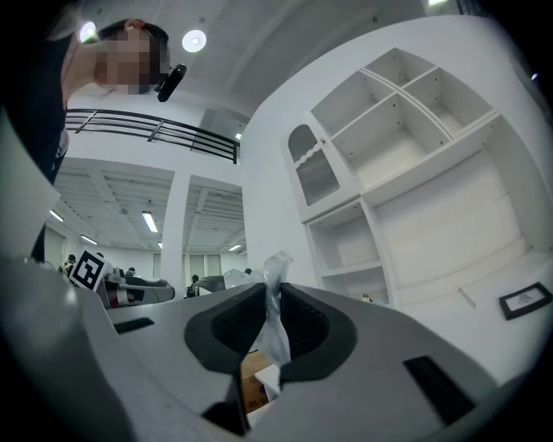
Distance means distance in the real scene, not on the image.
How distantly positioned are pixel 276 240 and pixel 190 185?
1648 millimetres

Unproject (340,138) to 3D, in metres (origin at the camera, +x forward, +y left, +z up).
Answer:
(0.538, -0.310, 0.394)

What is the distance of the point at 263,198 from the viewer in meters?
1.429

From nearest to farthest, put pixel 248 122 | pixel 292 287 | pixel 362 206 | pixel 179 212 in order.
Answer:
pixel 292 287
pixel 362 206
pixel 179 212
pixel 248 122

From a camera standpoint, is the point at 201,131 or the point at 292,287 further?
the point at 201,131

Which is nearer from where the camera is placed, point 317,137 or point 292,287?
point 292,287

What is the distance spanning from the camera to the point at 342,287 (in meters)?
0.604

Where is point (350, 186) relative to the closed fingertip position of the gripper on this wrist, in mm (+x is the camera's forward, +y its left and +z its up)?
(348, -292, 181)

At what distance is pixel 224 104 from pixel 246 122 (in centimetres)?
84.0

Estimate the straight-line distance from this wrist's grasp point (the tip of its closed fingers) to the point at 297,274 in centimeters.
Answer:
92.2

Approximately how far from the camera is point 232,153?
2.429 meters

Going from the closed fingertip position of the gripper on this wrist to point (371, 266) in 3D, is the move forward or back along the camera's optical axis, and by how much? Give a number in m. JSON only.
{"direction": "forward", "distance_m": 0.273}

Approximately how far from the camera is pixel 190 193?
217.4 centimetres

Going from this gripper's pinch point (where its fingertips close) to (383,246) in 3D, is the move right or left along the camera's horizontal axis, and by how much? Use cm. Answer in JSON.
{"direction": "right", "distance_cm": 38.0}

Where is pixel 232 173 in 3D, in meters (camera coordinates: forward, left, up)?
(2.006, 0.707, 0.742)

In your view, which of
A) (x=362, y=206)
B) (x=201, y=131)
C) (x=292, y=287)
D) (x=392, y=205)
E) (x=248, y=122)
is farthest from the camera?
(x=248, y=122)

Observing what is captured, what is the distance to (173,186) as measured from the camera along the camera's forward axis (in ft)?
4.378

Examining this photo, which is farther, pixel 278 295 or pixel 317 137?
pixel 317 137

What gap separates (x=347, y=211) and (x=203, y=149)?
8.363 ft

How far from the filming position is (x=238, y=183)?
1995 millimetres

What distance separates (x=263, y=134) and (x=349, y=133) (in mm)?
1481

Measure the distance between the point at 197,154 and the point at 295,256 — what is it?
200.2 centimetres

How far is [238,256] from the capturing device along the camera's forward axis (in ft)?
21.981

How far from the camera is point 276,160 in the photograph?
4.319 ft

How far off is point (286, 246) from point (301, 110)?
1344 millimetres

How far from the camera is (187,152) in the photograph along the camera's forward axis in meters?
1.612

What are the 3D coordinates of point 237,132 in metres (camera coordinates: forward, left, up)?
(3.855, 1.325, 2.954)
